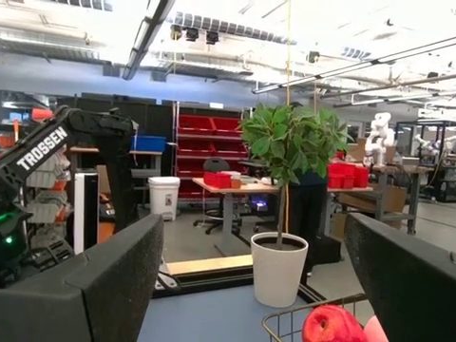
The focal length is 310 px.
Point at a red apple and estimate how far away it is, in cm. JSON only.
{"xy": [331, 326], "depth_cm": 39.1}
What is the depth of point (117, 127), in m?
0.587
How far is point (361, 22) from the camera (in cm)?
404.8
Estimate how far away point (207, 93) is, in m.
5.241
